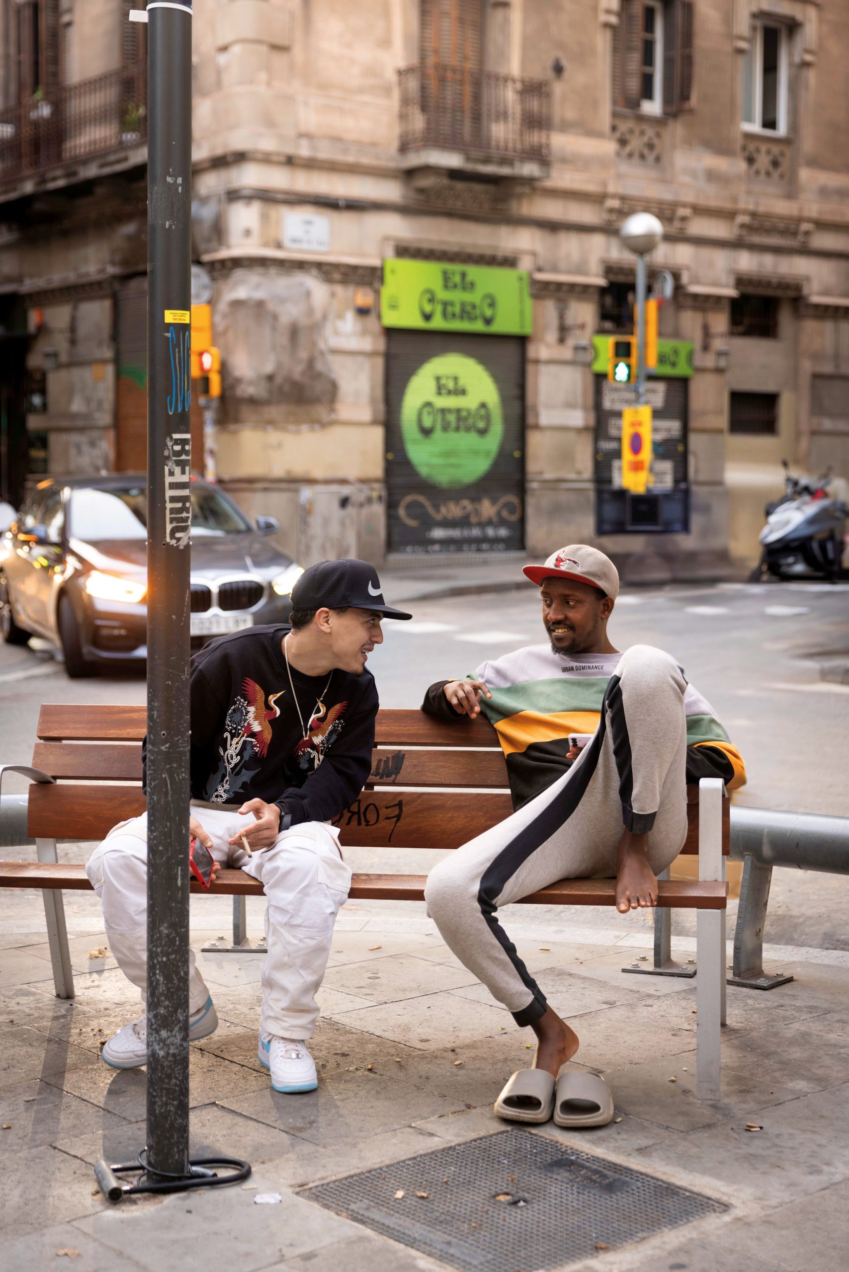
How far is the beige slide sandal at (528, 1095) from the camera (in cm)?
368.4
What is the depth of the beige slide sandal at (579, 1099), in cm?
365.0
